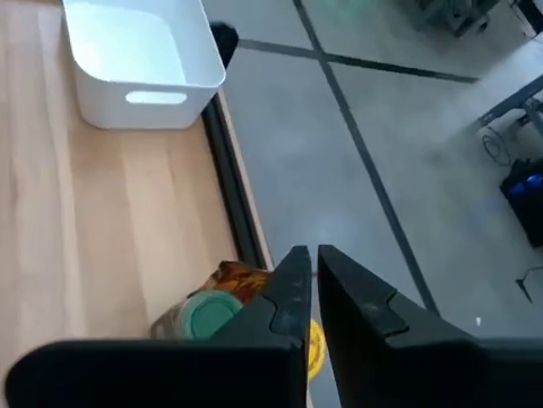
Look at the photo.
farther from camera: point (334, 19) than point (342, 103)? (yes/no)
Yes
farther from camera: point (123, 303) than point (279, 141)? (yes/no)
No
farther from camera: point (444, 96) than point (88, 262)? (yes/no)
Yes
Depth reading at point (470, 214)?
215 cm
